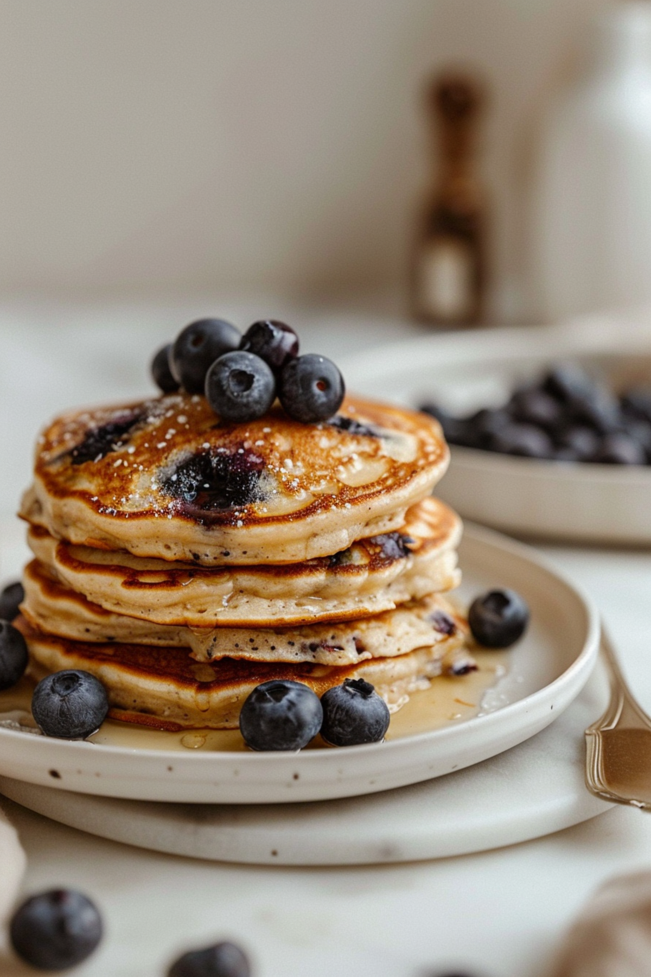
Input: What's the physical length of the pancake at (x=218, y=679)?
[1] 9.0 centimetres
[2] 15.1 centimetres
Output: [1] 9.0 centimetres
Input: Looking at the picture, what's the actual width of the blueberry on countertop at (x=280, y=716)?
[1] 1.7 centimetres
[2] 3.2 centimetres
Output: [1] 1.7 centimetres
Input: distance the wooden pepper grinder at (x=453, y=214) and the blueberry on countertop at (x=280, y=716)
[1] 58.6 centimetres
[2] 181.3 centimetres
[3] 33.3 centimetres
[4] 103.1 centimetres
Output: [1] 58.6 centimetres
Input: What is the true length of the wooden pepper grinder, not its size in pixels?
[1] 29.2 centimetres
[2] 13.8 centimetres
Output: [2] 13.8 centimetres
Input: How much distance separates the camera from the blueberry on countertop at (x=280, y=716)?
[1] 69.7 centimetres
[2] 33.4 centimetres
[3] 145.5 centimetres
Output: [2] 33.4 centimetres
